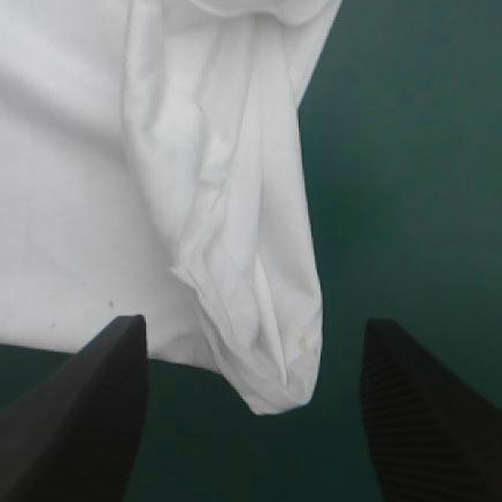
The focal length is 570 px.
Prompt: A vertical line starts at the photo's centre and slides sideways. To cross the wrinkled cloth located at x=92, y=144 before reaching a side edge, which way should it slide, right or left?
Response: left

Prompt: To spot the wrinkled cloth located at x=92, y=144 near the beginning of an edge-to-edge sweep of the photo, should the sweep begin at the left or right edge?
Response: left

